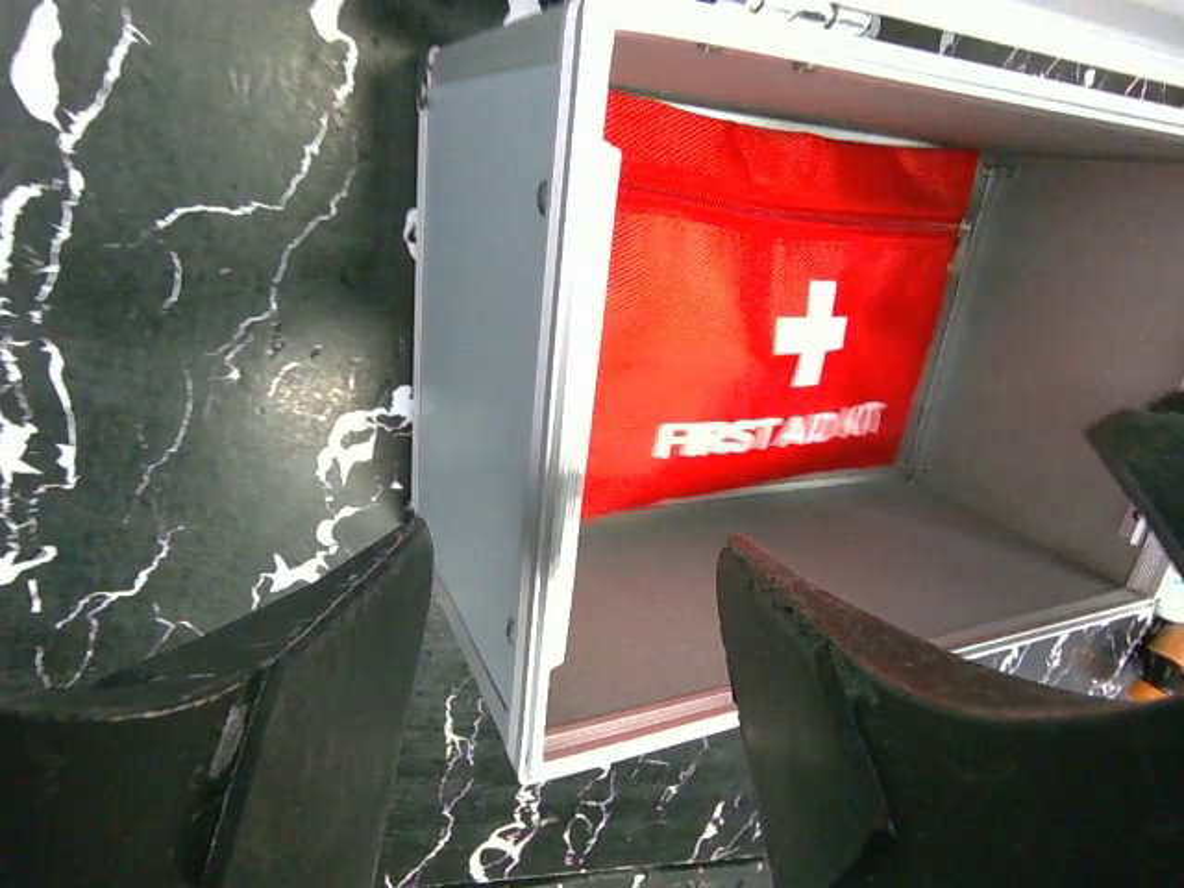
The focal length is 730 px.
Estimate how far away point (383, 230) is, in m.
0.219
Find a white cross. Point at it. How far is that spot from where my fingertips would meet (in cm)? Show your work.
Where the fingertips would meet: at (569, 541), depth ~ 14.9 cm
White cross: at (816, 333), depth ~ 25.3 cm
Ahead = object depth - fingertip depth = 25.3 - 14.9 = 10.4 cm
Right of the fingertips ~ 8.5 cm
Down from the fingertips ~ -5.9 cm
Total distance = sqrt(ahead**2 + right**2 + down**2) = sqrt(10.4**2 + 8.5**2 + (-5.9)**2) = 14.7 cm
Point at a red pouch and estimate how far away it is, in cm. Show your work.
Location: (779, 272)
Opposite edges: (733, 487), (793, 131)
Size in the image = sqrt((793 - 733)**2 + (487 - 131)**2) = 361 px
Real size ~ 12.5 cm
Distance = focal length * real size / size in the image = 730 * 12.5 / 361 = 25.3 cm
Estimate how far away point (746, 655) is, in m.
0.119
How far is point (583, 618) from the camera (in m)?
0.218
